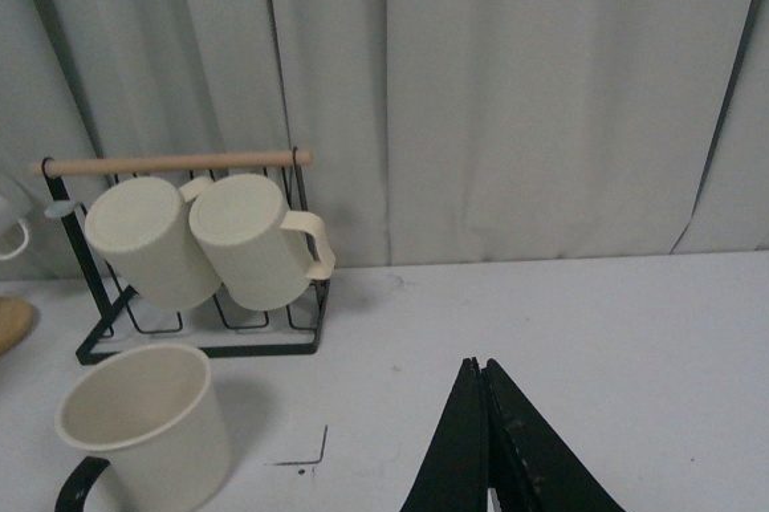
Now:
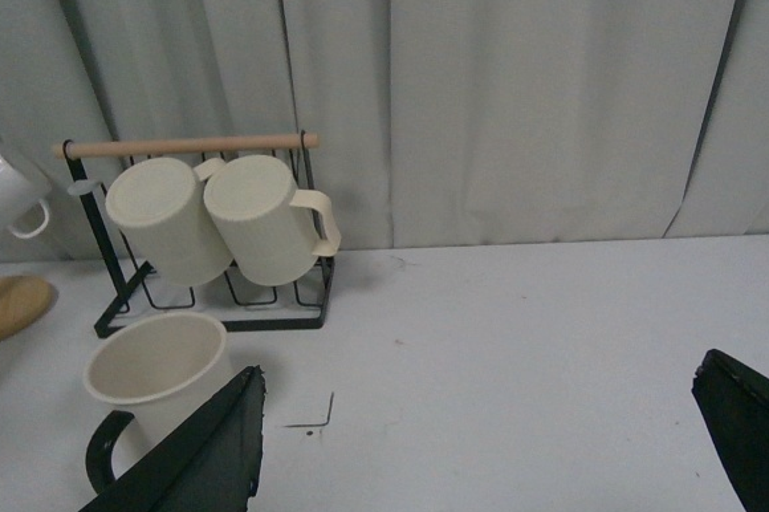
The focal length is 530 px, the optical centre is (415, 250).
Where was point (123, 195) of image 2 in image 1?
[103, 218]
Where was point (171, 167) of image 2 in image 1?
[155, 188]
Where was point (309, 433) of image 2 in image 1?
[301, 471]
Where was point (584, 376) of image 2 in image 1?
[592, 406]
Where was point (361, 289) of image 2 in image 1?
[357, 311]
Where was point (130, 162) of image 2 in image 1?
[115, 180]
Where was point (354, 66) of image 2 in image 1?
[349, 79]
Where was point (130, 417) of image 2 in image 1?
[105, 463]
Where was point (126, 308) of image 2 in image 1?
[110, 332]
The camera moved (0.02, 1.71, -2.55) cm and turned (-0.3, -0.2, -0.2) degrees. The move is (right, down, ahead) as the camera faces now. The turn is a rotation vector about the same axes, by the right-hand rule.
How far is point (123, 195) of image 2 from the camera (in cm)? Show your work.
In image 1: (103, 218)
Lens distortion: small
With the camera's turn undone = (103, 218) rotated by (0.3, 0.2, 0.2) degrees = (106, 214)
Parallax in y = 214 − 195 = 19 px
Pixels from centre = 214 − 250 = -36 px
Depth = (focal length × move down − pixels from centre × move ahead) ÷ parallax = (530 × 1.71 − (-36) × (-2.55)) ÷ 19 = (906.3 − 91.8) ÷ 19 = 814.5 ÷ 19 = 42.9 cm
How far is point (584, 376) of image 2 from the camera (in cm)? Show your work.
In image 1: (592, 406)
Lens distortion: small
With the camera's turn undone = (592, 406) rotated by (0.3, 0.2, 0.2) degrees = (593, 404)
Parallax in y = 404 − 376 = 28 px
Pixels from centre = 404 − 250 = 154 px
Depth = (focal length × move down − pixels from centre × move ahead) ÷ parallax = (530 × 1.71 − 154 × (-2.55)) ÷ 28 = (906.3 − (-392.7)) ÷ 28 = 1299 ÷ 28 = 46.4 cm
